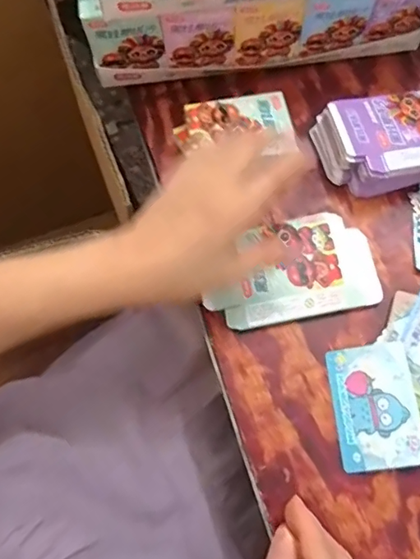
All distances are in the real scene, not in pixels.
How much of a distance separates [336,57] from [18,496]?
47.1cm

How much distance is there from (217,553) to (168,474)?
7.5 cm

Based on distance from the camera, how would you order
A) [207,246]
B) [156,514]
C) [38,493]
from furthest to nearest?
[156,514] → [38,493] → [207,246]

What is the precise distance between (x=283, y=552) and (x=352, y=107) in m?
0.349

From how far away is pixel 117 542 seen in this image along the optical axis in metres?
0.412

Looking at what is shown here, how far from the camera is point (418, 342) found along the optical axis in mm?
406

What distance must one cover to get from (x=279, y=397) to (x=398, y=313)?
119mm

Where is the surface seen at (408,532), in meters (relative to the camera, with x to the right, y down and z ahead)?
(0.145, 0.179, 0.382)

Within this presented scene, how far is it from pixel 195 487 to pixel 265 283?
0.192 metres

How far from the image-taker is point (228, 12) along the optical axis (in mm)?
415

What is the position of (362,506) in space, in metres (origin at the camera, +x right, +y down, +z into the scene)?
(0.113, 0.163, 0.388)

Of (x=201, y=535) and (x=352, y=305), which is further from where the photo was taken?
(x=201, y=535)

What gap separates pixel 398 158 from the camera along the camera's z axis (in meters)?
0.423

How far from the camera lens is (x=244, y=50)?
1.550 ft

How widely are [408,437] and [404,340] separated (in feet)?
0.236

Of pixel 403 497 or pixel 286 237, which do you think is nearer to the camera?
pixel 403 497

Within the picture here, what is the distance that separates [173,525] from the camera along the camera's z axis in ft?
1.516

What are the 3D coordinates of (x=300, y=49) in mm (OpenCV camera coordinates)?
(91, -232, 479)

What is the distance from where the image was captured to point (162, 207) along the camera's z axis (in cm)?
35.3

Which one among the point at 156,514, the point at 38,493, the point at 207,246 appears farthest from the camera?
the point at 156,514

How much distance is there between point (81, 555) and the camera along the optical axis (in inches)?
15.16

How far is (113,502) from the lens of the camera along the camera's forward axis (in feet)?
1.472
